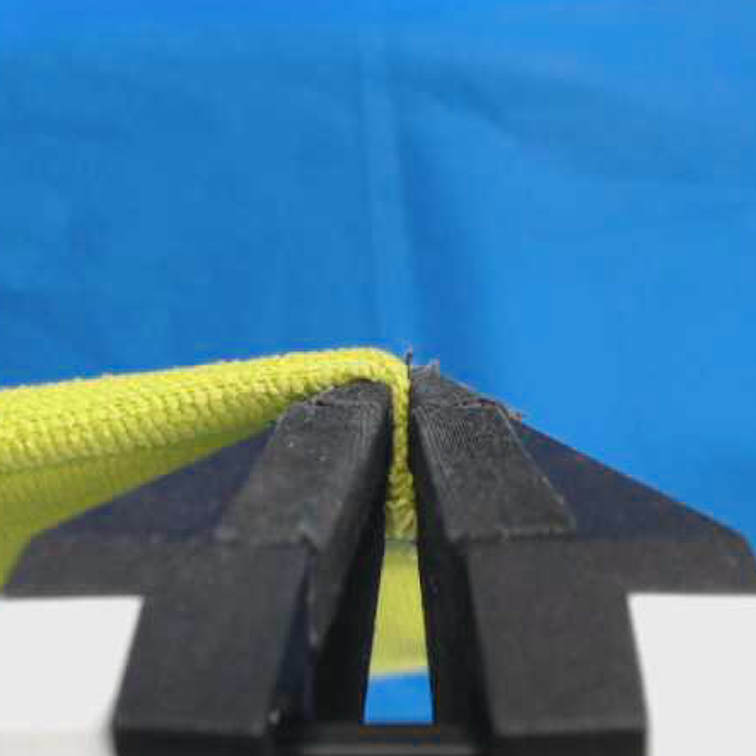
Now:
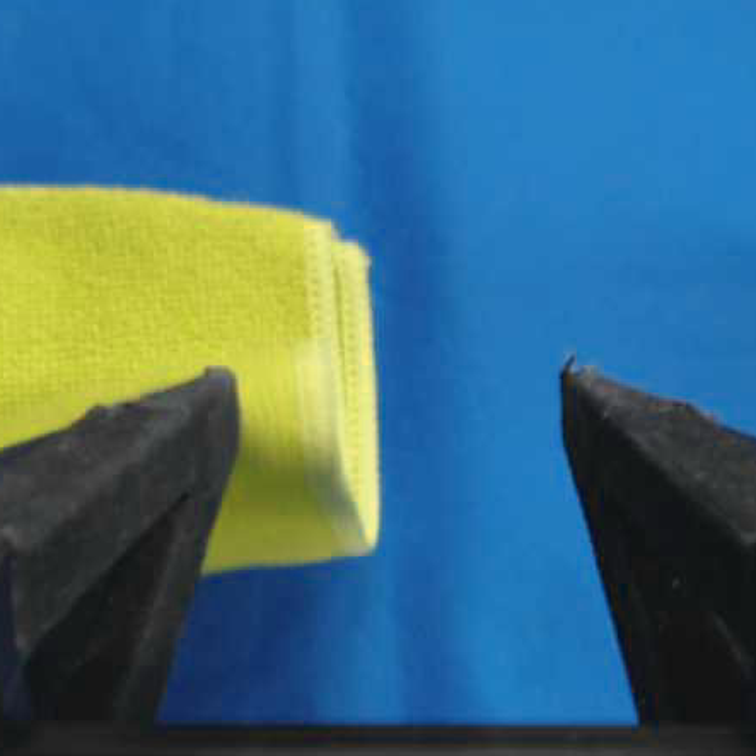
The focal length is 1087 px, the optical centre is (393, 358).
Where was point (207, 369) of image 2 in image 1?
moved
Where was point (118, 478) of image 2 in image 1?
on the gripper
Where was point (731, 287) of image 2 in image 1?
hidden
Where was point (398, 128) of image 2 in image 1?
hidden
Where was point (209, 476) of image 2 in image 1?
on the gripper
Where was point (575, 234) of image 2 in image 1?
hidden
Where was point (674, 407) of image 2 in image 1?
on the gripper
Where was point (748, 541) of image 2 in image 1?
on the gripper
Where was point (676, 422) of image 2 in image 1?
on the gripper
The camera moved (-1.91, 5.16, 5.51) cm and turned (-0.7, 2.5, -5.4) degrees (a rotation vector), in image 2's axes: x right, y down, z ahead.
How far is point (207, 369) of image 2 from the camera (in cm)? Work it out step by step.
Same point in image 1: it moved, so can't triangulate
Estimated depth ≈ 16.2 cm
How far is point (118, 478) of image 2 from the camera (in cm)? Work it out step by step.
Same point in image 1: it moves with the camera, so can't triangulate
Estimated depth ≈ 11.5 cm
